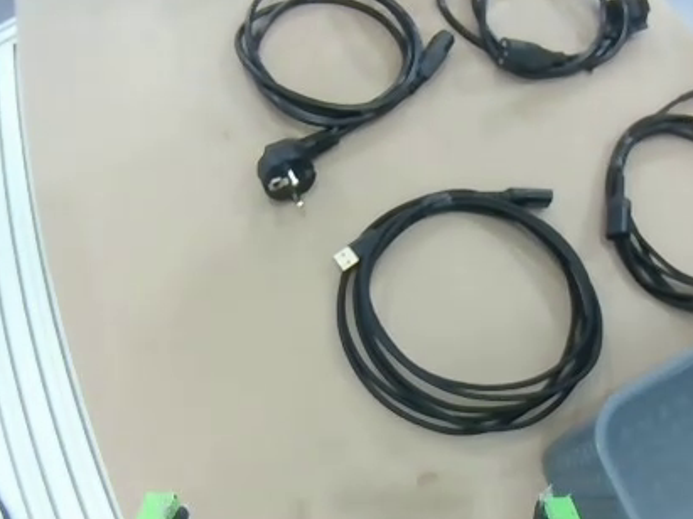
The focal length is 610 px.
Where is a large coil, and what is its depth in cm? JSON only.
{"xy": [469, 310], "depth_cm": 40.5}
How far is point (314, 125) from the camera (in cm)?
43.2
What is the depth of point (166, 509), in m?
0.112
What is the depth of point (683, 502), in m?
0.379
